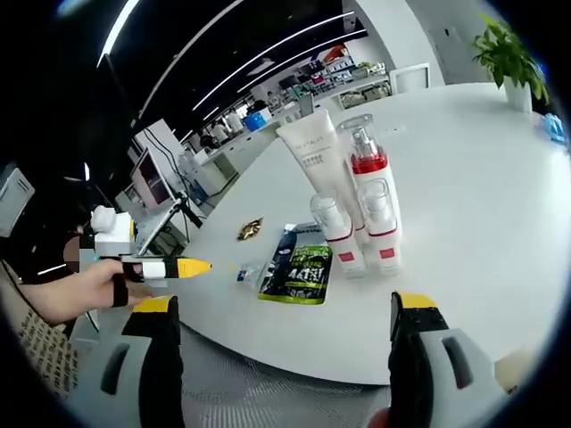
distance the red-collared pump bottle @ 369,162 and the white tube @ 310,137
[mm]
about 65 mm
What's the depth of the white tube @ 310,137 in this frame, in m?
about 0.180 m
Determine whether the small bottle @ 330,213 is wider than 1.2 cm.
yes
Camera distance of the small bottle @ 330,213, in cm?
about 16.2 cm
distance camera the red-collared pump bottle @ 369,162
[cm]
about 16.1 cm
